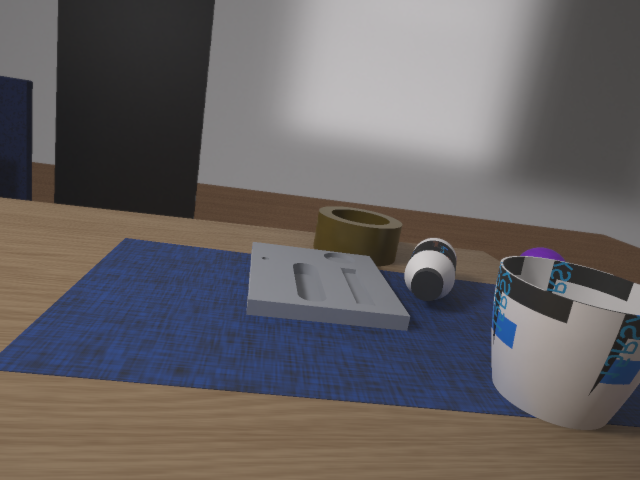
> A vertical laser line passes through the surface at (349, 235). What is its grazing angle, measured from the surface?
Approx. 0 deg
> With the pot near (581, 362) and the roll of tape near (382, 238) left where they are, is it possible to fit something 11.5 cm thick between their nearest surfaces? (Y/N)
Y
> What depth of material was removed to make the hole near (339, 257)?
Approx. 0.5 cm
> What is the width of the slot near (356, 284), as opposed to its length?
Approx. 1.7 cm
